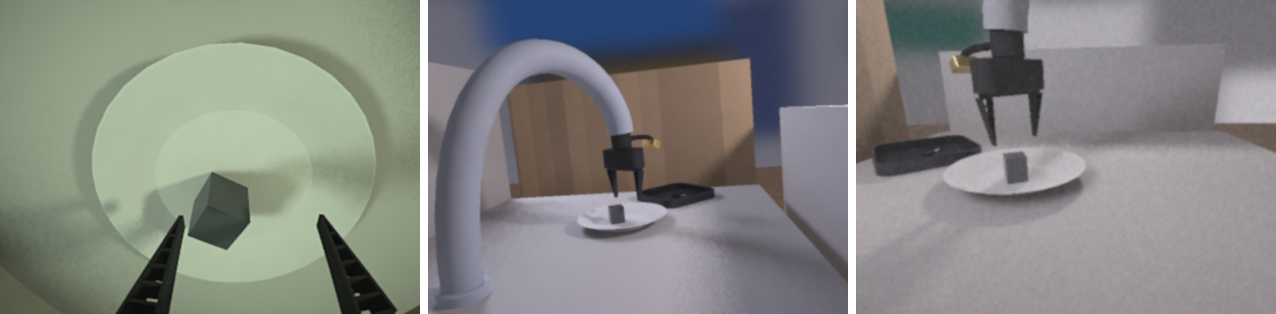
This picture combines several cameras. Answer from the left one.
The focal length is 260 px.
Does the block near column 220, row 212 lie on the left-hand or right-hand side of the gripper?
left
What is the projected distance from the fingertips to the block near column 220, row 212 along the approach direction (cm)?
1.7
